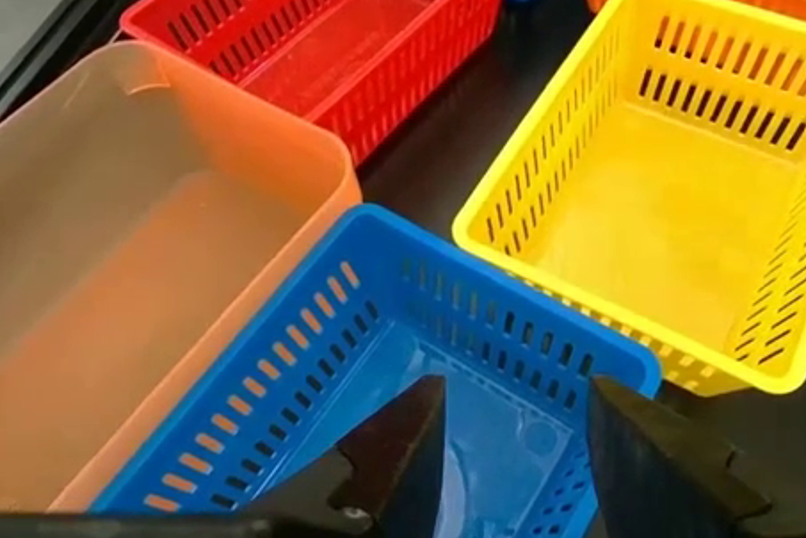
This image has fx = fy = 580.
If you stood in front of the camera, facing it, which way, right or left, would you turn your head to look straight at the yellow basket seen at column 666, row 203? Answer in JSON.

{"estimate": "left"}

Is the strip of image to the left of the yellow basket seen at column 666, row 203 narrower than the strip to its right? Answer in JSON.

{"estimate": "no"}

